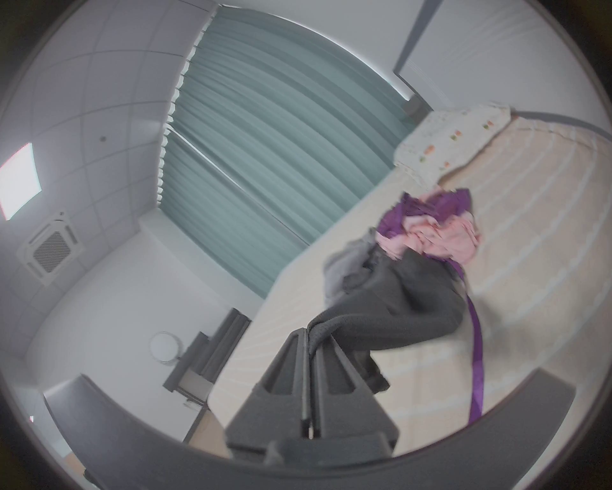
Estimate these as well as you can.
the spot at pixel x=328, y=234 depth estimate (meters)	1.29
depth to the spot at pixel x=426, y=346 (meters)	0.22
the spot at pixel x=293, y=96 distance from lens (meters)	1.12
distance camera to the spot at pixel x=176, y=192 (meters)	2.14
